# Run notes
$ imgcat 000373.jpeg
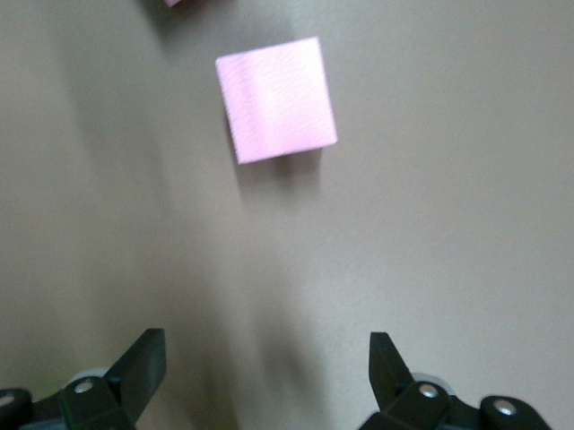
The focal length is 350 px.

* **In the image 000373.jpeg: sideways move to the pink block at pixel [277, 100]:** 0.3 cm right.
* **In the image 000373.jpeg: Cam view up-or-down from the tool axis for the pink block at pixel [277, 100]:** Up.
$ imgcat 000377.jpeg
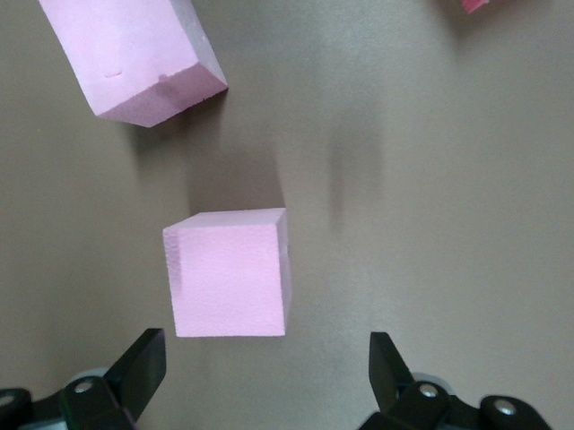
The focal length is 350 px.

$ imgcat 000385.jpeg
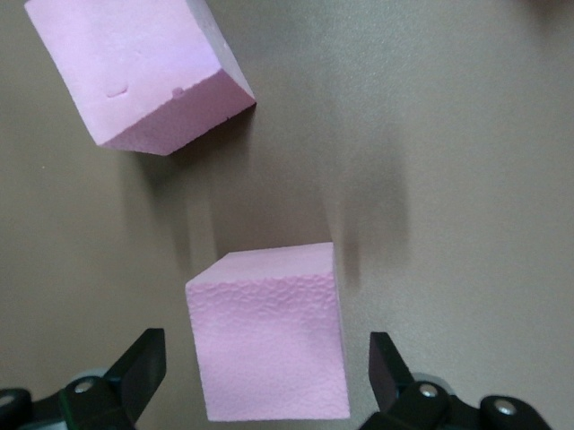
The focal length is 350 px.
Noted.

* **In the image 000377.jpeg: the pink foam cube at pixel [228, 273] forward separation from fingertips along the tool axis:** 1.6 cm.
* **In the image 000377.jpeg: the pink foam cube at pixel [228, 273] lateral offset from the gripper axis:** 2.1 cm left.
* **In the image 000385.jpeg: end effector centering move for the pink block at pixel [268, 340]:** 0.2 cm right, then 1.7 cm up.
